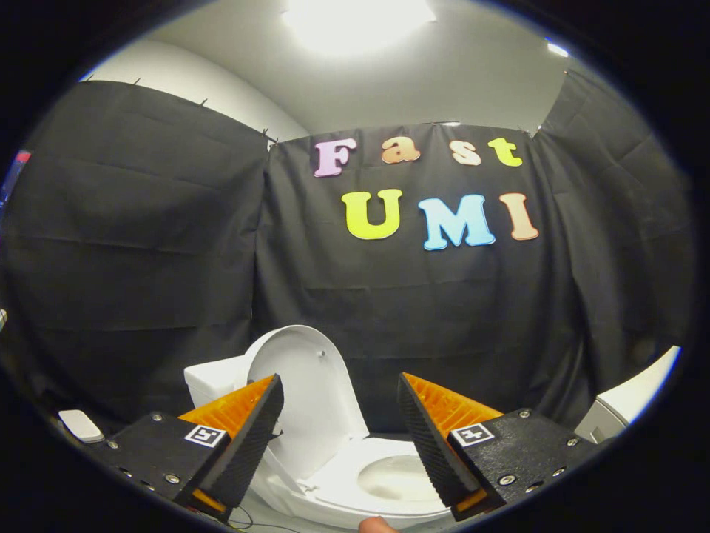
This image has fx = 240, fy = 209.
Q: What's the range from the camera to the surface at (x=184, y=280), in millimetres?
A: 866 millimetres from the camera.
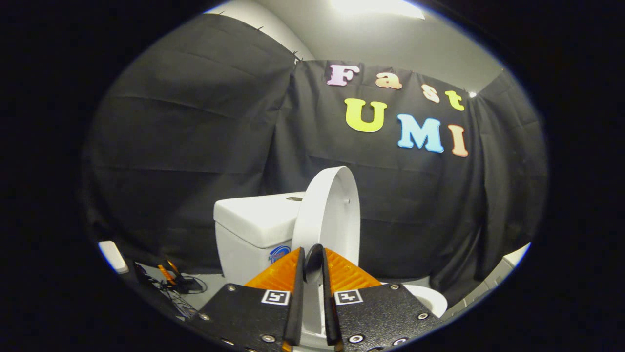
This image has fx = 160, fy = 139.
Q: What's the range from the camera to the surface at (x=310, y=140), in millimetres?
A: 1082 millimetres from the camera.
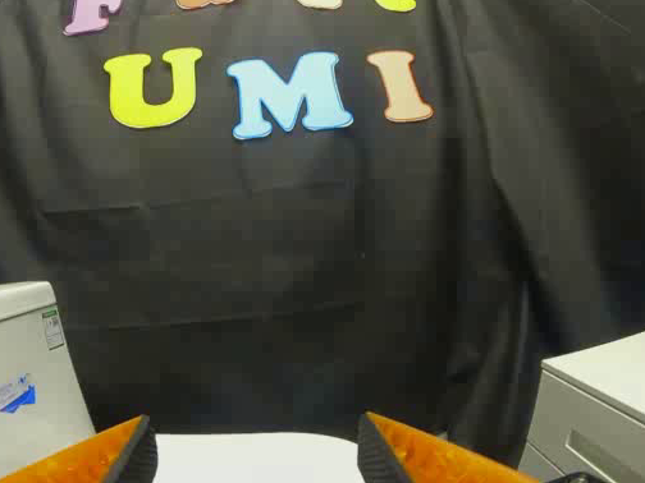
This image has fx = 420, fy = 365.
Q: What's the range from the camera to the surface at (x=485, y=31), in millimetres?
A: 1154 millimetres from the camera.
